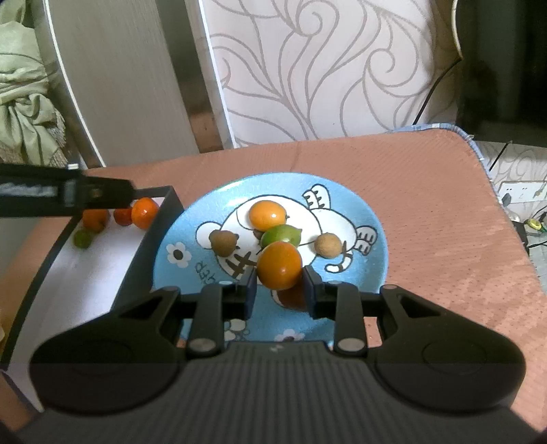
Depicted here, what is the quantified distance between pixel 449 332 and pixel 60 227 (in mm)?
538

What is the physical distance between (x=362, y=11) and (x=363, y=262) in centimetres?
42.2

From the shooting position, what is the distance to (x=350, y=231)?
233mm

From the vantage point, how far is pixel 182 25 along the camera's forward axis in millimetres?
311

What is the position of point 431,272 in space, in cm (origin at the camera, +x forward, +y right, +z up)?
(19.8, 14.2, -5.7)

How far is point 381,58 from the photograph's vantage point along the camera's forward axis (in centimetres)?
38.6

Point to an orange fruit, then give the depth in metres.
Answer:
(279, 265), 0.133 metres

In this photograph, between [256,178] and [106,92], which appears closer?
[256,178]

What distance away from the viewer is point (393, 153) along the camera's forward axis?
0.350m

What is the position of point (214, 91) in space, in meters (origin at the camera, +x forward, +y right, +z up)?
(0.427, -0.117, 0.222)

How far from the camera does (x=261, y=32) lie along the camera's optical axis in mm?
374

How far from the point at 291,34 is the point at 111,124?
1.364 ft

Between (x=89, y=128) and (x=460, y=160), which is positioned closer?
(x=460, y=160)

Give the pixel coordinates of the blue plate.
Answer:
(371, 219)

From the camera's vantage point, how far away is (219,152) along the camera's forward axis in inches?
16.60

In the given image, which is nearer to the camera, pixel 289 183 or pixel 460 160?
pixel 289 183

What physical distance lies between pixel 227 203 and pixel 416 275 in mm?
211

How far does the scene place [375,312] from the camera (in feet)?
0.281

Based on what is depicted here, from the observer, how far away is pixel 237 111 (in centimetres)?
48.7
